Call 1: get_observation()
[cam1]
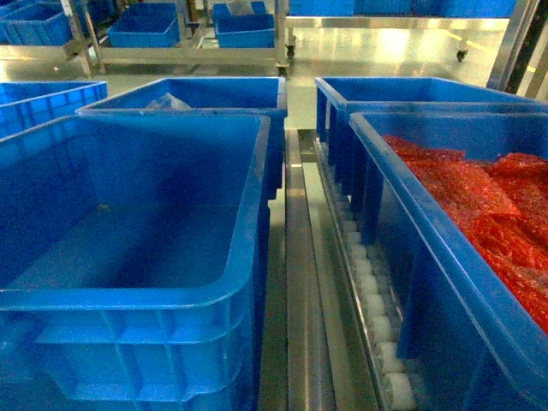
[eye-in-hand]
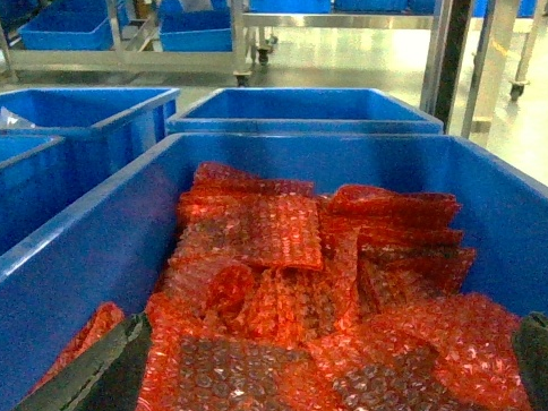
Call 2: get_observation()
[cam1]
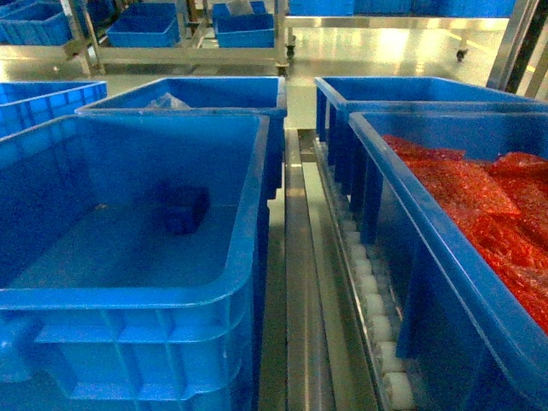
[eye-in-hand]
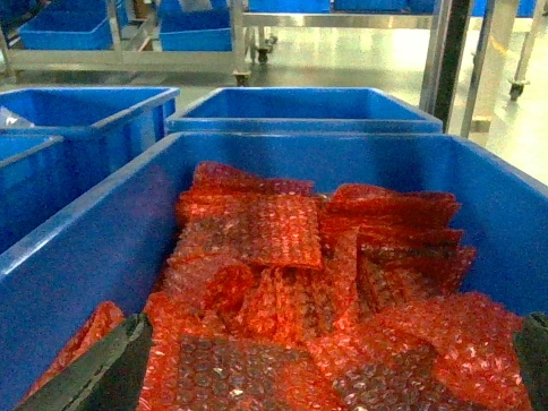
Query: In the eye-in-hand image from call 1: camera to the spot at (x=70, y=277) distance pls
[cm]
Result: Approximately 28.2 centimeters.
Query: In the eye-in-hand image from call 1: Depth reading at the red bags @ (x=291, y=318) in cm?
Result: Depth: 33.1 centimeters.
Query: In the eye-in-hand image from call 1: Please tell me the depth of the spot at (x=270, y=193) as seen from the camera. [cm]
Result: 51.3 centimeters.
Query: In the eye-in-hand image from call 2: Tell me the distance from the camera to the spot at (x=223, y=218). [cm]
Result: It's about 46.3 centimeters away.
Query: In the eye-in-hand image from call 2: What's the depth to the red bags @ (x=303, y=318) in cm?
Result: Roughly 33.4 centimeters.
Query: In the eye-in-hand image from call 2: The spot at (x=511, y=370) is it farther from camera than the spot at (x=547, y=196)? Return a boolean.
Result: false
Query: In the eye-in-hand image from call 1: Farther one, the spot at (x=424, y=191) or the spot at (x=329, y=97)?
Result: That would be the spot at (x=329, y=97).
